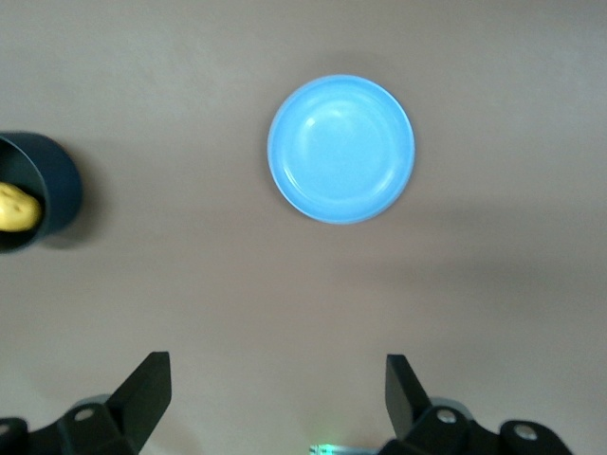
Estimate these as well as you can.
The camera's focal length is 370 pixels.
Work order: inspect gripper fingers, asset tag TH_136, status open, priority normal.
Q: How far does the camera sit from the potato at (17,207)? Use centimeters. Round it.
A: 51 centimeters
Q: the depth at the spot at (262,139)? Use centimeters. Round it.
A: 53 centimeters
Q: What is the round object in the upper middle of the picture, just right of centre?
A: A light-blue plate
Q: Estimate how far from the lens the spot at (163,193) is. Use centimeters. Round it.
A: 56 centimeters
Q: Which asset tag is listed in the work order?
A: The asset tag listed is TH_136.
Q: How far does the camera sit from the spot at (45,433)? Use centimeters. Round it.
A: 11 centimeters
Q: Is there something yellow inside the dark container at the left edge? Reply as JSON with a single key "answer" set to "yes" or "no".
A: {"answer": "yes"}
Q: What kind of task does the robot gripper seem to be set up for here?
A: Picking up and moving objects
